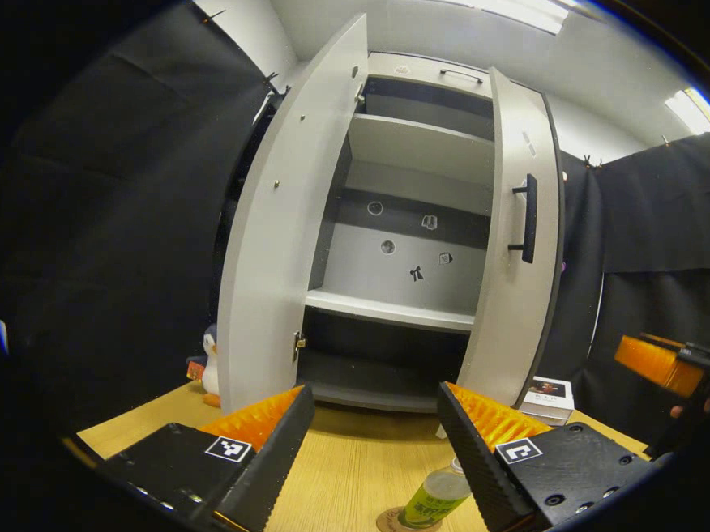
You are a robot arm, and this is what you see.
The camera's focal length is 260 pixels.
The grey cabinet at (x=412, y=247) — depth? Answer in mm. 696 millimetres
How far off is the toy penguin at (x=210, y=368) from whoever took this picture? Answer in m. 0.500 metres
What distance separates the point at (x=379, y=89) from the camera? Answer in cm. 51.3 centimetres
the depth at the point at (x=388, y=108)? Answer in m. 0.596 metres
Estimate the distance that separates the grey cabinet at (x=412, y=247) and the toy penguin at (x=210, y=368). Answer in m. 0.632 metres
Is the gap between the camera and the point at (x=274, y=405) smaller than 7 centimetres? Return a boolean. false
